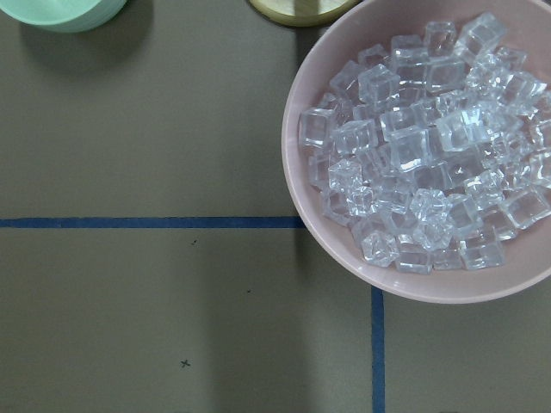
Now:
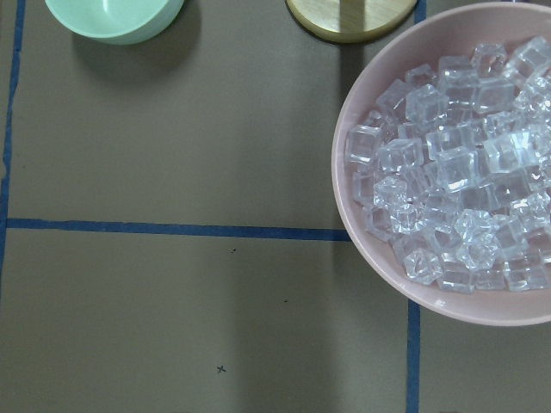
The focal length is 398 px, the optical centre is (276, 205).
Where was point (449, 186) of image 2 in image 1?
[402, 166]
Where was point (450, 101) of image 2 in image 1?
[402, 80]
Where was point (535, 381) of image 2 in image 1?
[498, 359]
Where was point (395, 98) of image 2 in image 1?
[348, 79]
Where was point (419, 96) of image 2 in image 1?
[371, 76]
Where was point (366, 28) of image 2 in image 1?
[320, 11]
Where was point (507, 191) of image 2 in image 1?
[459, 169]
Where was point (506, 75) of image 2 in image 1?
[457, 53]
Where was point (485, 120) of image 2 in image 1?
[438, 98]
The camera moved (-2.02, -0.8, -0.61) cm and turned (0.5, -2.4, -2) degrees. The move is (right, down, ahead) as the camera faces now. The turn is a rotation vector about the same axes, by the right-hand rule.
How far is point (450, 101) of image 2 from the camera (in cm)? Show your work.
In image 1: (402, 80)
Lens distortion: small
Without the rotation = (402, 80) rotated by (-0.5, 2.4, 2) degrees = (425, 87)
Parallax in x = 425 - 450 = -25 px
Pixels from centre = 425 - 276 = 149 px
Depth = (focal length × move right - pixels from centre × move ahead) / parallax = (398 × (-2.02) - 149 × (-0.61)) / (-25) = (-803.96 - (-90.89)) / (-25) = -713.07 / (-25) = 28.5 cm
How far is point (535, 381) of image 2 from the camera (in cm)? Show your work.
In image 1: (498, 359)
Lens distortion: small
Without the rotation = (498, 359) rotated by (-0.5, 2.4, 2) degrees = (515, 375)
Parallax in x = 515 - 535 = -20 px
Pixels from centre = 515 - 276 = 239 px
Depth = (focal length × move right - pixels from centre × move ahead) / parallax = (398 × (-2.02) - 239 × (-0.61)) / (-20) = (-803.96 - (-145.79)) / (-20) = -658.17 / (-20) = 32.9 cm
